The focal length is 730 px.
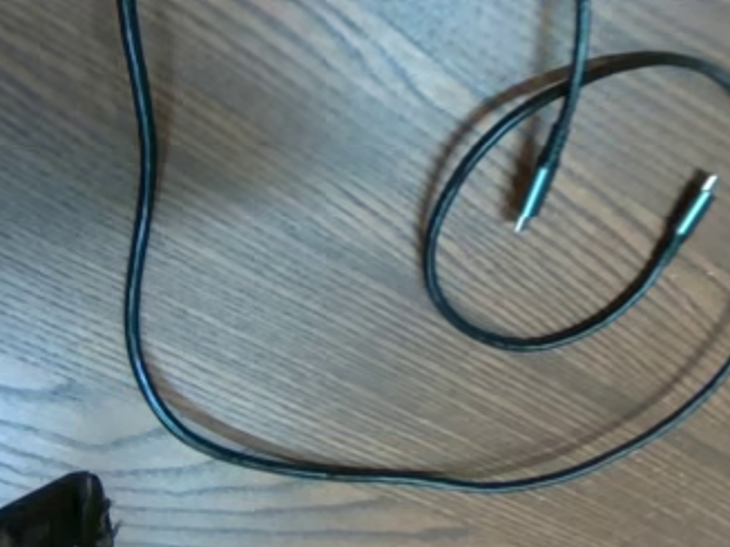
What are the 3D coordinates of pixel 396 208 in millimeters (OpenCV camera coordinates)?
(12, -24, 268)

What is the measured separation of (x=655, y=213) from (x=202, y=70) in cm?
18.4

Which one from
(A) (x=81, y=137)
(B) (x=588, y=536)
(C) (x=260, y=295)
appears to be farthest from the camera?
(B) (x=588, y=536)

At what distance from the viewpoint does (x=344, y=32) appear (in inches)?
9.50

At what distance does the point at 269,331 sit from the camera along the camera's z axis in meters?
0.277

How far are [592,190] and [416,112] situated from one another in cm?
8.1

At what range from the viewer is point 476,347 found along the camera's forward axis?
0.298m

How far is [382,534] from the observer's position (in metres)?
0.325

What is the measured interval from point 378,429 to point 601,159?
14.3 cm

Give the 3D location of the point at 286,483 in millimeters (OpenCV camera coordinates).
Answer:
(-31, 85, 304)

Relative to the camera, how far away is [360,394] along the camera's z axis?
29.5 cm

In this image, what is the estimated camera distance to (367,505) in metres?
0.317

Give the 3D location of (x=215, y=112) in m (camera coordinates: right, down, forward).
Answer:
(-0.047, -0.052, 0.244)

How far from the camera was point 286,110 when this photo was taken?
0.248 metres

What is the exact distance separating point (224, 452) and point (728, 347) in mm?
232

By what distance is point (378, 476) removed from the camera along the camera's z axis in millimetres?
308

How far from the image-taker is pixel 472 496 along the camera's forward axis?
1.076ft

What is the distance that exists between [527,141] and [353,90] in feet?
0.225

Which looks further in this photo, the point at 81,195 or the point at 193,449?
the point at 193,449

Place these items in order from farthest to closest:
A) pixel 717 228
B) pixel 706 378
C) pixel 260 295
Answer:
pixel 706 378, pixel 717 228, pixel 260 295

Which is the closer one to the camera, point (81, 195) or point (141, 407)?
point (81, 195)

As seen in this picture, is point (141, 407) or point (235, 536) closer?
point (141, 407)

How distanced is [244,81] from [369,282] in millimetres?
85
